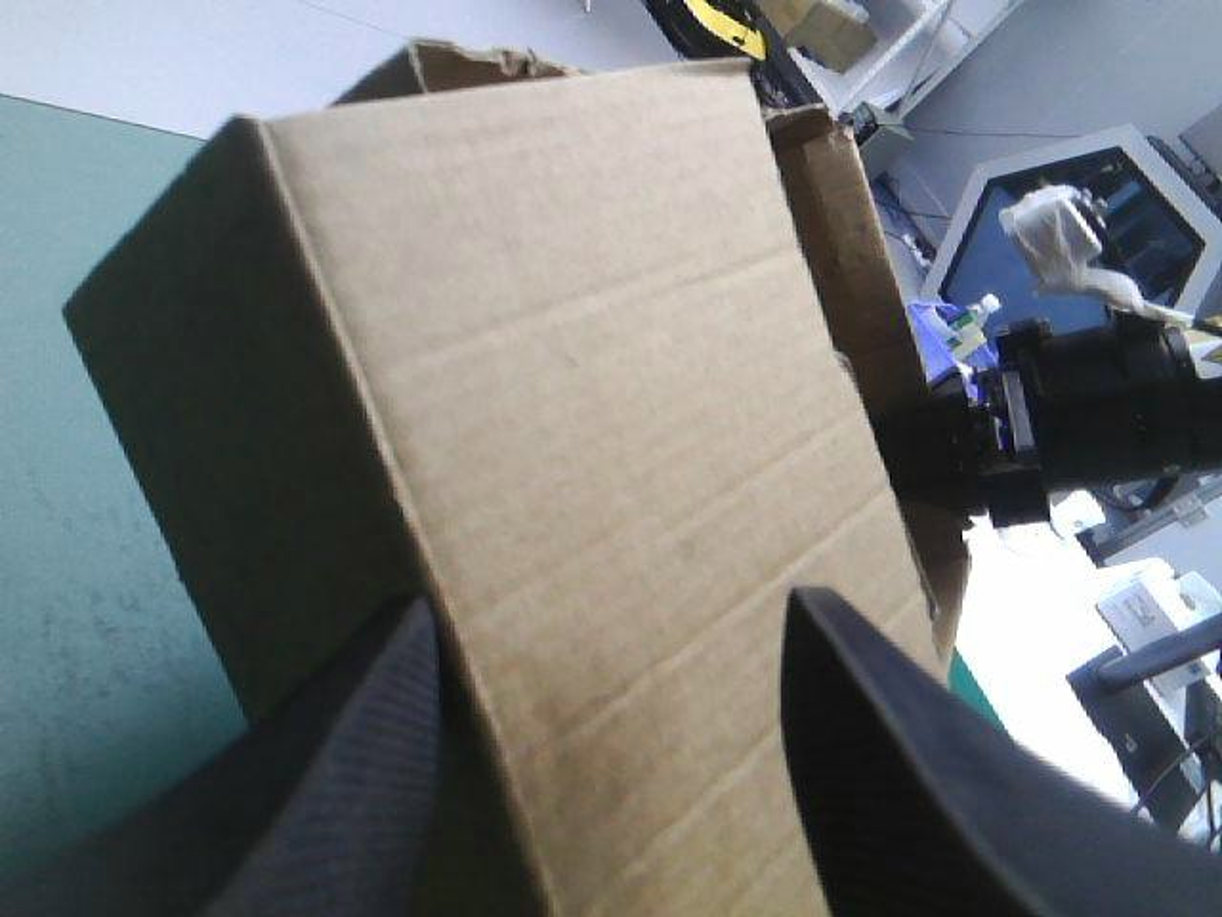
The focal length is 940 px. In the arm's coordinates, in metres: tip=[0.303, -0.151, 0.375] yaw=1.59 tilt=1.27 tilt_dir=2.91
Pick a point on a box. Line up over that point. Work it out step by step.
Box: at (333, 329)
Spot straight below the gripper: below the picture
Gap right in the picture ≈ -0.048 m
Gap up in the picture ≈ 0.025 m
Picture right, in the arm's axes = (cos(yaw), sin(yaw)) = (cos(1.59), sin(1.59)) = (-0.019, 1.000)
Picture up, in the arm's axes = (-sin(yaw), cos(yaw)) = (-1.000, -0.019)
Move = gap right × picture right + gap up × picture up = -0.048 × (-0.019, 1.000) + 0.025 × (-1.000, -0.019) = (-0.024, -0.048) m
New position = tip + move = (0.303, -0.151) + (-0.024, -0.048) = (0.279, -0.199) m
Length of the move = √((-0.024)² + (-0.048)²) = 0.054 m
Lined up before moving (within 0.02 m)? 0.054 ≥ 0.02, so no
